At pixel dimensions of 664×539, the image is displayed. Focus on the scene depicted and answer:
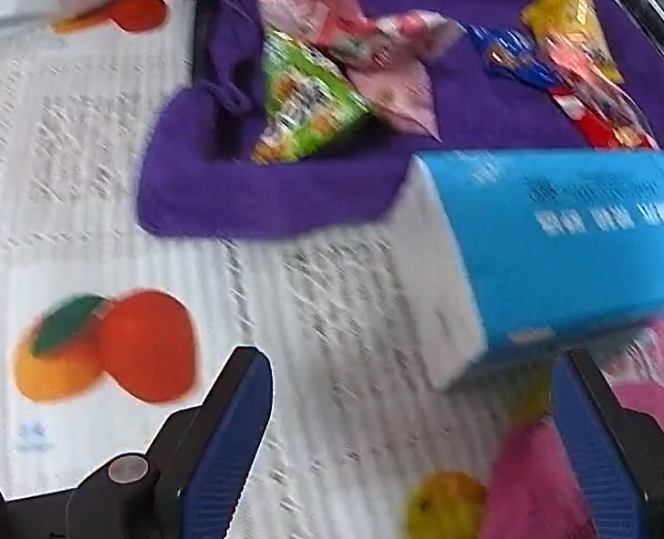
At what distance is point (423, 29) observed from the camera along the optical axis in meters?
0.25

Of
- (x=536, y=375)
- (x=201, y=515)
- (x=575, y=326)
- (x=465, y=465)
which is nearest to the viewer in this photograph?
(x=201, y=515)

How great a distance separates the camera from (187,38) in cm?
33.1

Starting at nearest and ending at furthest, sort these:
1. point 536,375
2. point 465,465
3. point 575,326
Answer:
point 575,326
point 465,465
point 536,375

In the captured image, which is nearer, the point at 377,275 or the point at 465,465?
the point at 465,465

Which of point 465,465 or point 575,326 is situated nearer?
point 575,326

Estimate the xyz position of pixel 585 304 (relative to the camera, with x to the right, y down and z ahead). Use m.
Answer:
(0.096, 0.015, 0.198)

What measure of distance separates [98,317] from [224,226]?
0.230 ft

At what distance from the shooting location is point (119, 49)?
31.5 cm

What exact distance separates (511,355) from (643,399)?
0.175ft

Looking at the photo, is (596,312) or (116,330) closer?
(596,312)

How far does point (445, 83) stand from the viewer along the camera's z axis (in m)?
0.33

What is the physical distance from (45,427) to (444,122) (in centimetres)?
26.3

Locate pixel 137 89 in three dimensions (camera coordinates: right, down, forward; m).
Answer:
(-0.116, -0.100, 0.300)

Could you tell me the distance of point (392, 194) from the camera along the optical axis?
0.25 metres

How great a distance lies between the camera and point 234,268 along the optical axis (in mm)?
250

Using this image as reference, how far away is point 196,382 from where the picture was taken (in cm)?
22.2

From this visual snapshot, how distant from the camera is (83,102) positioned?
288 mm

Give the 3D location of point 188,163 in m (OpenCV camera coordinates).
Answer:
(-0.062, -0.044, 0.232)

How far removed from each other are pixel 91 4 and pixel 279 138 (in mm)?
193

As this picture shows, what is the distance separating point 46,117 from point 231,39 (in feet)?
0.38

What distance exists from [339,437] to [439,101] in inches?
8.22

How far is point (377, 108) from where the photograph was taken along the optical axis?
0.905 ft
